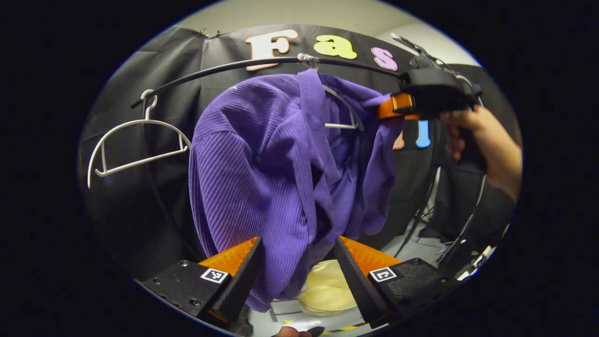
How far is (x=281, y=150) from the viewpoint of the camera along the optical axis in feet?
0.470

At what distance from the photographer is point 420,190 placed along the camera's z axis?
2.459 ft

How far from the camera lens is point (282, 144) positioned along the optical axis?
139 millimetres

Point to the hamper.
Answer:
[325, 290]

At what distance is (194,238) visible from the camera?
0.470 metres

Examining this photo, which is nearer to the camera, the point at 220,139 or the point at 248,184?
the point at 220,139

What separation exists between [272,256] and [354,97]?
12.58 inches

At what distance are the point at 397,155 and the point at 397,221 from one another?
519 millimetres

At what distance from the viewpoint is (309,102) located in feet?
0.564

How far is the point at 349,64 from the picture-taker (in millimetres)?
230

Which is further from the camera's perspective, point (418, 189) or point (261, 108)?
point (418, 189)

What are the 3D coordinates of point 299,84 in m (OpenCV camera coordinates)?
(0.001, -0.133, 0.172)

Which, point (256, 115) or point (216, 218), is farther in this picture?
point (256, 115)

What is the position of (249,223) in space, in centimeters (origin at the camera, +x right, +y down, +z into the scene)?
(-4.4, 5.3, 12.1)

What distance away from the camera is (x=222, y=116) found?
4.15 inches

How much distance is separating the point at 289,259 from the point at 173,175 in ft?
1.762

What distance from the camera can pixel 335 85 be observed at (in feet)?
0.813

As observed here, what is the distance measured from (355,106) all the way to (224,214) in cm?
30.3
